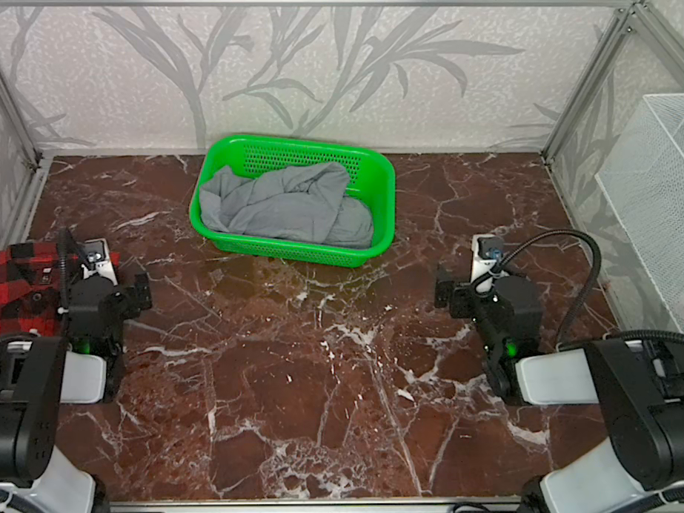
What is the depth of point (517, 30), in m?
1.06
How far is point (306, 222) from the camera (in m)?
1.07
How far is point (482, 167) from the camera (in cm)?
122.7
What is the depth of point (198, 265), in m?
1.06
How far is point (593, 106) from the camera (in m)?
1.15
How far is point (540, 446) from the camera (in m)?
0.85
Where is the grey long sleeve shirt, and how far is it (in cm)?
(307, 203), 109.2 cm
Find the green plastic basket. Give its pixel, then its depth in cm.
(301, 202), 109.3 cm
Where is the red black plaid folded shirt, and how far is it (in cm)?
(16, 288), 91.6 cm
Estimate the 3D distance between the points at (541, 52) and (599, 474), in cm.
82.3
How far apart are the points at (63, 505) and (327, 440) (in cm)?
41.1
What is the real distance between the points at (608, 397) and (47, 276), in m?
0.83
